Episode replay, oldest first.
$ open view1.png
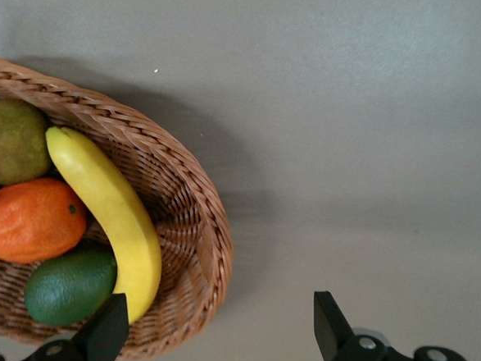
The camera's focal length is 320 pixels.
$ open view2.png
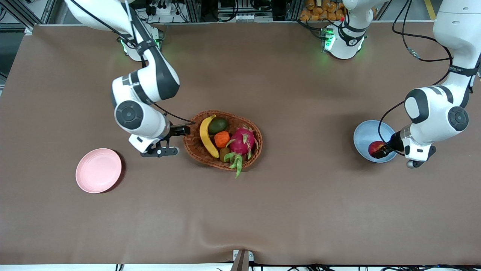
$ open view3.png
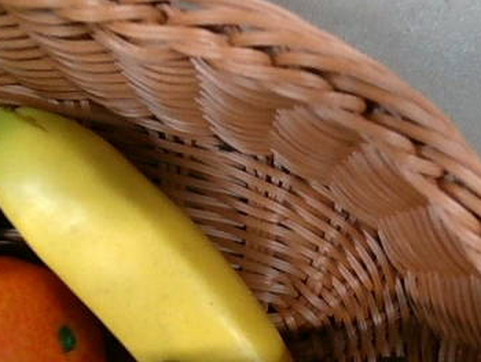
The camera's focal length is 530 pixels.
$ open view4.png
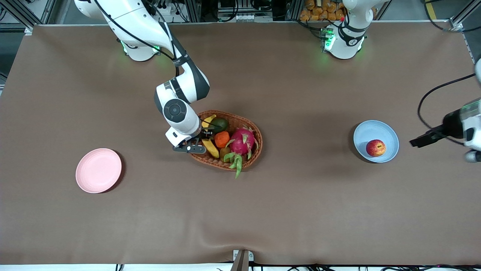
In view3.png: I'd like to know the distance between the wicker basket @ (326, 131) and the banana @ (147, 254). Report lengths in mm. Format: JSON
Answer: {"estimate_mm": 57}
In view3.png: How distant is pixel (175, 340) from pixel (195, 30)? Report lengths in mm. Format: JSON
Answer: {"estimate_mm": 80}
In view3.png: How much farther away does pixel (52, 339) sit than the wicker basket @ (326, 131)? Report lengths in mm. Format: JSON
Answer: {"estimate_mm": 29}
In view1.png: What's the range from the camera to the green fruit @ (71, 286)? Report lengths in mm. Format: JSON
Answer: {"estimate_mm": 266}
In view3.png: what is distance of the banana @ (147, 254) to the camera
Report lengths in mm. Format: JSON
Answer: {"estimate_mm": 144}
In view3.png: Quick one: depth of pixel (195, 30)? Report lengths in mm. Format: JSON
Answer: {"estimate_mm": 116}
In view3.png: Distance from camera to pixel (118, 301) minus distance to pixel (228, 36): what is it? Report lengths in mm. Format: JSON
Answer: {"estimate_mm": 28}
